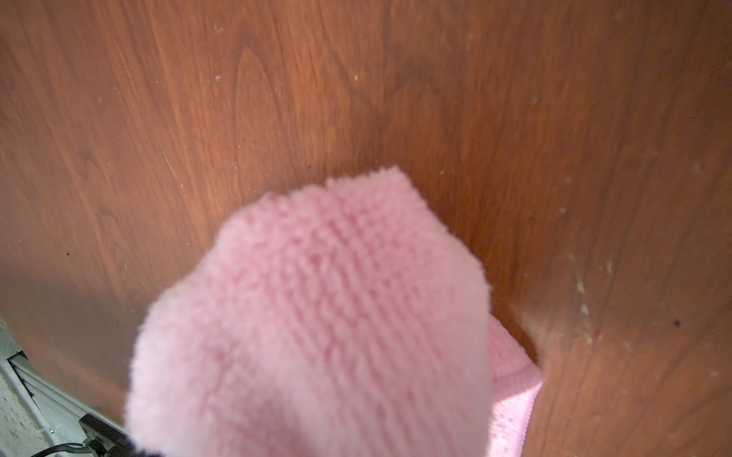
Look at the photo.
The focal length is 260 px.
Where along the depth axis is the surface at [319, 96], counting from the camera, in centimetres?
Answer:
9.0
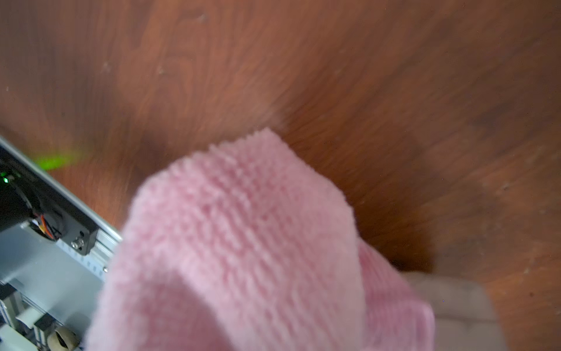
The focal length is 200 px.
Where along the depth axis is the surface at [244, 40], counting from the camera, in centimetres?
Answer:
10.0
